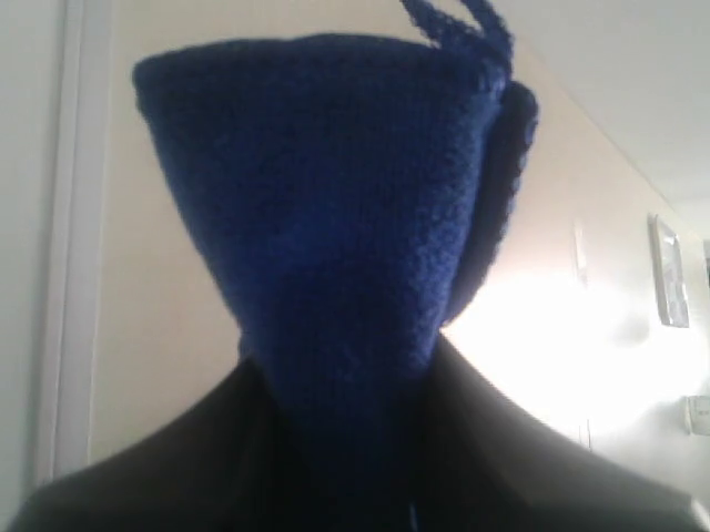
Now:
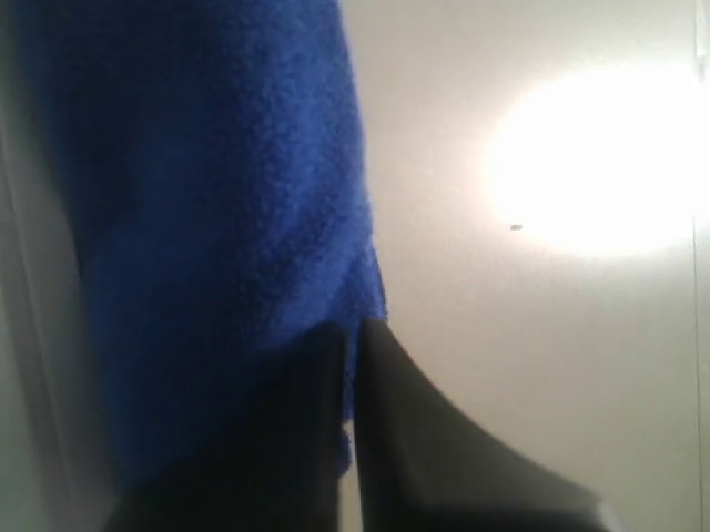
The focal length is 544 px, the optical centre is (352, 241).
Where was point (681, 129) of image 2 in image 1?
[574, 328]
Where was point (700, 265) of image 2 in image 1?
[599, 453]
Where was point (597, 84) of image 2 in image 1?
[498, 283]
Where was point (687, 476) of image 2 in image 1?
out of view
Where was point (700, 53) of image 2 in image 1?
[588, 270]
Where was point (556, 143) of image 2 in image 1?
[464, 323]
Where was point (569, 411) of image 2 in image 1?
out of view
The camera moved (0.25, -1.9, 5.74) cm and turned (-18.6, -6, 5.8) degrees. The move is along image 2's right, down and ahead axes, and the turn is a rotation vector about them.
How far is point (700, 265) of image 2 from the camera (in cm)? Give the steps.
Same point in image 1: (599, 453)
Lens distortion: small
With the camera's turn undone = (599, 453) rotated by (18.6, 6, -5.8) degrees = (665, 245)
Disparity in x = 665 - 700 = -35 px
Pixels from centre = 665 - 352 = 313 px
Depth = (focal length * move right - pixels from centre * move ahead) / disparity = (544 * 0.25 - 313 * 5.74) / (-35) = (136 - 1796.62) / (-35) = -1660.62 / (-35) = 47.4 cm
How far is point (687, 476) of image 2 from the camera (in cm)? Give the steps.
Same point in image 1: out of view, so can't triangulate
Depth by eye ≈ 45.1 cm
